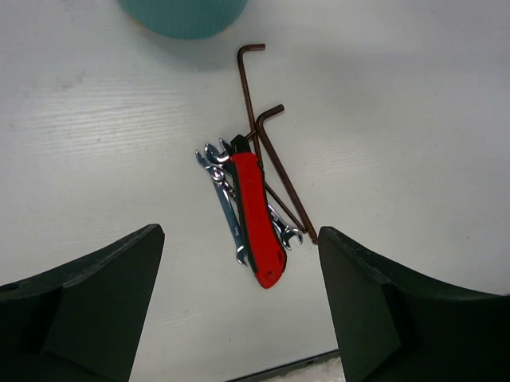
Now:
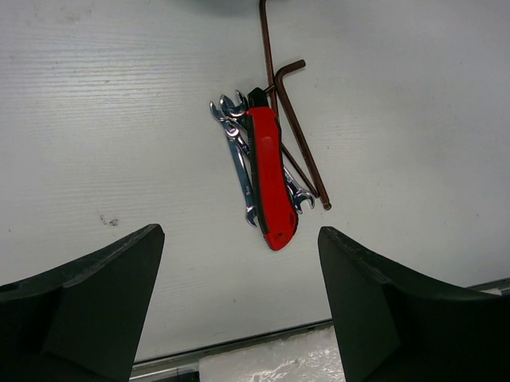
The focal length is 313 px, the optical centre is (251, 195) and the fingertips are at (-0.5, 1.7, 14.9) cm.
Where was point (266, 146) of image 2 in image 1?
[250, 188]
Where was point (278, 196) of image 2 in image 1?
[265, 235]
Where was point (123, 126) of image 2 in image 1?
[115, 179]
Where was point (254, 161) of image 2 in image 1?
[240, 203]
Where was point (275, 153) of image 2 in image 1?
[259, 193]
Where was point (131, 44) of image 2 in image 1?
[120, 104]
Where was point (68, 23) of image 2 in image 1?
[62, 90]
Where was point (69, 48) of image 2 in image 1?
[64, 112]
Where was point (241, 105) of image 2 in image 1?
[225, 152]
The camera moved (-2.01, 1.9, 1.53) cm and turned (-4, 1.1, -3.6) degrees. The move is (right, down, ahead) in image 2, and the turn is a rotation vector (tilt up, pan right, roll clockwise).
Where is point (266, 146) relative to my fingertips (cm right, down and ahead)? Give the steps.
Same point in image 1: (250, 188)
Lens distortion: small
Corrected for the turn = (250, 188) rotated by (4, -1.1, 3.6) degrees = (245, 166)
Disparity in x = 245 - 266 = -21 px
Pixels from centre = 245 - 251 = -6 px
Depth = (focal length * move right - pixels from centre * move ahead) / disparity = (313 * (-2.01) - (-6) * 1.53) / (-21) = (-629.13 - (-9.18)) / (-21) = -619.95 / (-21) = 29.5 cm
Right of the camera = (x - centre x) * depth / focal length = (266 - 251) * 29.5 / 313 = 1.4 cm
Down from the camera = (y - centre y) * depth / focal length = (146 - 195) * 29.5 / 313 = -4.6 cm
From the fingertips = (right, down, depth) - fingertips = (1.4, -4.6, 29.5) - (-0.5, 1.7, 14.9) = (1.9, -6.3, 14.6) cm
Between the fingers? no
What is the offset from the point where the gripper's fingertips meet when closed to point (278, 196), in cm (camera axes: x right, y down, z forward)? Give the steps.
Same point in image 1: (265, 235)
Lens distortion: small
Corrected for the turn = (265, 235) rotated by (4, -1.1, 3.6) degrees = (257, 214)
Disparity in x = 257 - 278 = -21 px
Pixels from centre = 257 - 251 = 6 px
Depth = (focal length * move right - pixels from centre * move ahead) / disparity = (313 * (-2.01) - 6 * 1.53) / (-21) = (-629.13 - 9.18) / (-21) = -638.31 / (-21) = 30.4 cm
Right of the camera = (x - centre x) * depth / focal length = (278 - 251) * 30.4 / 313 = 2.6 cm
Down from the camera = (y - centre y) * depth / focal length = (196 - 195) * 30.4 / 313 = 0.1 cm
From the fingertips = (right, down, depth) - fingertips = (2.6, 0.1, 30.4) - (-0.5, 1.7, 14.9) = (3.1, -1.6, 15.5) cm
Between the fingers? no
